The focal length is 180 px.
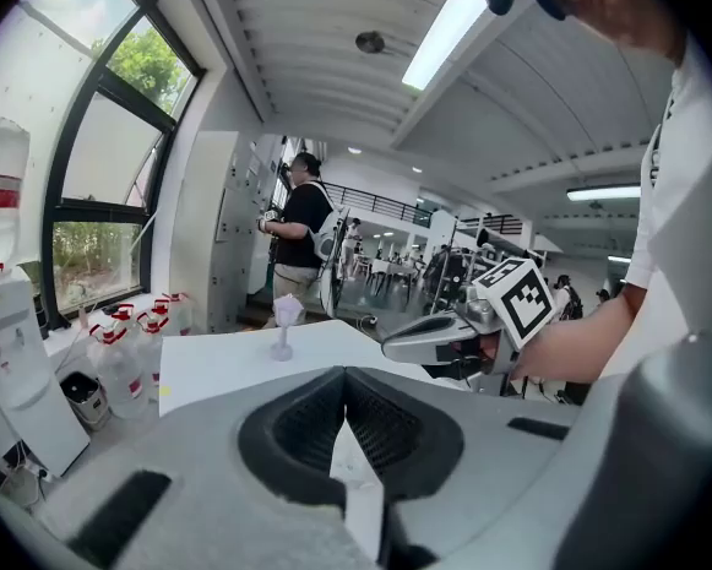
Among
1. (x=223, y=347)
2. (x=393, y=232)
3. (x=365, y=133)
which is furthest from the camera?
(x=393, y=232)

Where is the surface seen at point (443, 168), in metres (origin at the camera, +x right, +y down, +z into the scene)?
(1.426, -1.853, 2.539)

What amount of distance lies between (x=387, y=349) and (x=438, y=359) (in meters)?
0.06

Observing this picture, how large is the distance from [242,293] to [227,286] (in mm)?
421

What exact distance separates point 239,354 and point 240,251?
1.62 metres

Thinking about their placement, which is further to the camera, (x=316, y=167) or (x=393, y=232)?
(x=393, y=232)

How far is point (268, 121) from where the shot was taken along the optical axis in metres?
2.00

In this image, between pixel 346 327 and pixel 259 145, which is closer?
pixel 346 327

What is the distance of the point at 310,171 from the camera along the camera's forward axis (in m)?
1.19

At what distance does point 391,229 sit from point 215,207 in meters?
3.57

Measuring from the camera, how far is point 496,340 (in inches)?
6.40

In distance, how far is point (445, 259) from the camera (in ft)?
9.54

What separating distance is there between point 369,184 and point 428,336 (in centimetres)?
447.2

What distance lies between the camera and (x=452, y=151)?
2218 mm

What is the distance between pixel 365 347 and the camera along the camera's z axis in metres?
0.70

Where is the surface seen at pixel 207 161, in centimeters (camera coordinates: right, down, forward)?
(-116.8, -98.2, 103.0)

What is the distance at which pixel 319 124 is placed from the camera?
2.09m

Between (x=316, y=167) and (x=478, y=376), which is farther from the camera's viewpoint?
(x=316, y=167)

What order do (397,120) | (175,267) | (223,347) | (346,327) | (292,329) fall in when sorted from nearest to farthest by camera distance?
(223,347) < (292,329) < (346,327) < (175,267) < (397,120)

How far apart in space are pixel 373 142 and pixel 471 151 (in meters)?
1.44

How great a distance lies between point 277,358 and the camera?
0.48 m

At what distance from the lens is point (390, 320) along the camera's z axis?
301.4 cm

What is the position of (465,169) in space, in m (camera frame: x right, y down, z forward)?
(1.853, -1.897, 2.554)
